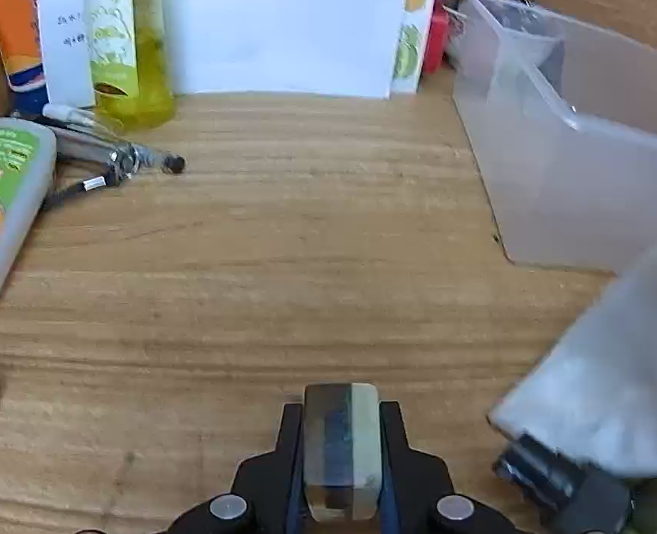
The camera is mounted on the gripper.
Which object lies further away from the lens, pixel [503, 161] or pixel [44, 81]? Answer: pixel [44, 81]
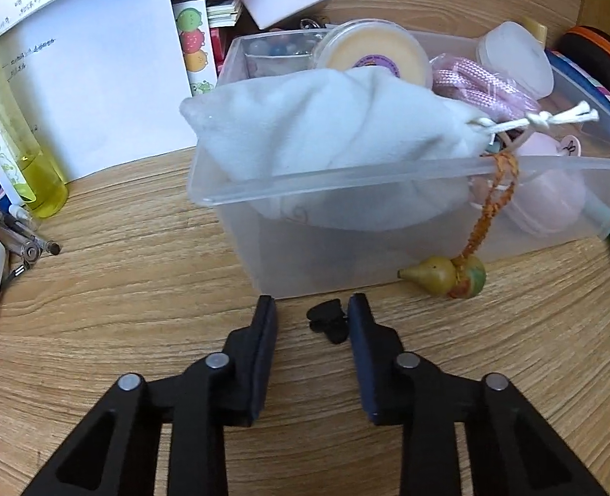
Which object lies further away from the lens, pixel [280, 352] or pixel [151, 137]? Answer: pixel [151, 137]
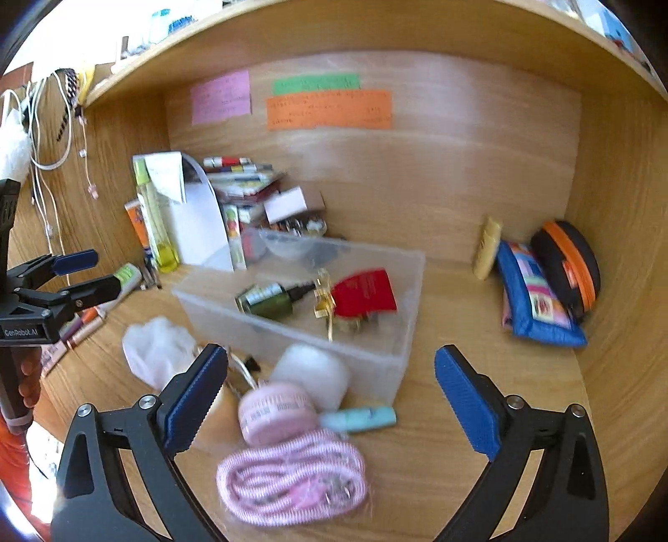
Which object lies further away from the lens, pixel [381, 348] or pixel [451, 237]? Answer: pixel [451, 237]
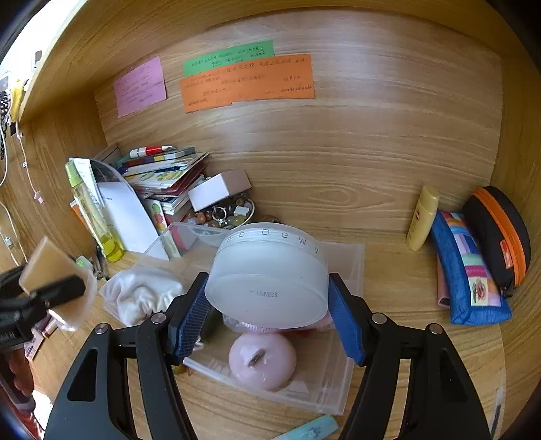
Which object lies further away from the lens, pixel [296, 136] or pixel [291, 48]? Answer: pixel [296, 136]
